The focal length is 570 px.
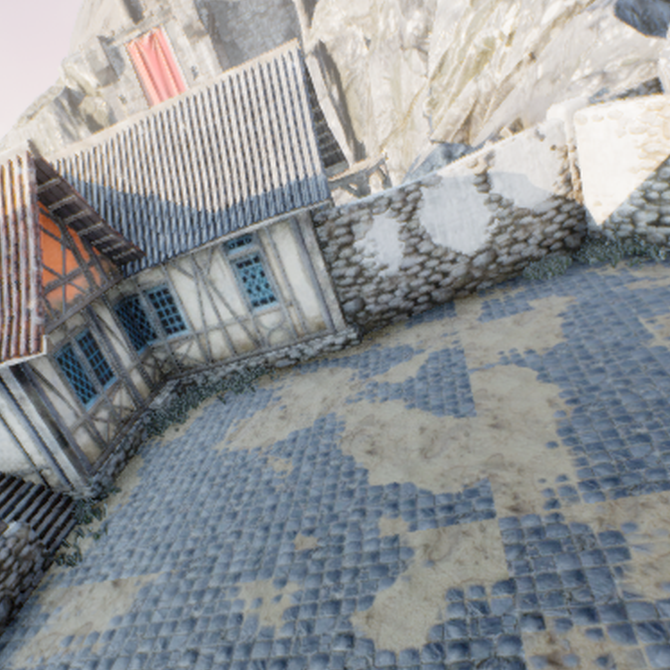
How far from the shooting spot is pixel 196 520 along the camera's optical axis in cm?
917

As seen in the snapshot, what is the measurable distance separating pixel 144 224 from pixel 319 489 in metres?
8.27

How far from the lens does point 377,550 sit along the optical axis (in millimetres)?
7199

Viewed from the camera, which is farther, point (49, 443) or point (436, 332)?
point (436, 332)

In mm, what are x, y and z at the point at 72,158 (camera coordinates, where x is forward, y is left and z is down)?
(15096, 6801, -4444)

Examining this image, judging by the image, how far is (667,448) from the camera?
24.2ft

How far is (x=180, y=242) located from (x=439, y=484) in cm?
840

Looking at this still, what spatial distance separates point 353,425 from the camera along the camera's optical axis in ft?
34.2

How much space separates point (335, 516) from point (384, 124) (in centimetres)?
3269

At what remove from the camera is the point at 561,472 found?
24.8 ft

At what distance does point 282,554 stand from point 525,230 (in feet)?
32.6

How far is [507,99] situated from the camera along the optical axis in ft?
71.8

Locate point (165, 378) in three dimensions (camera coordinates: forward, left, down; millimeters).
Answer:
(14916, 4524, 1215)

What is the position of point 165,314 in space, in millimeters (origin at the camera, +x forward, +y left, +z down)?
(14319, 4278, -453)

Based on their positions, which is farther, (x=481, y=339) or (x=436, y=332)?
(x=436, y=332)

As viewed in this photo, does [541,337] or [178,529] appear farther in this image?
[541,337]

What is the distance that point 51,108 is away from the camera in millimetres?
47193

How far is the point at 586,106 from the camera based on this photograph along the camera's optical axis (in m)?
13.6

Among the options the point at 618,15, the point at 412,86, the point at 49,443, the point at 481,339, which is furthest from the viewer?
the point at 412,86

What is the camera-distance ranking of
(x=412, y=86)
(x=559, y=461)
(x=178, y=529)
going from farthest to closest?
(x=412, y=86) → (x=178, y=529) → (x=559, y=461)

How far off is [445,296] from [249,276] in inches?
187

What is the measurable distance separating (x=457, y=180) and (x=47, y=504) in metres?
11.2

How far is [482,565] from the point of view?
6.46 metres
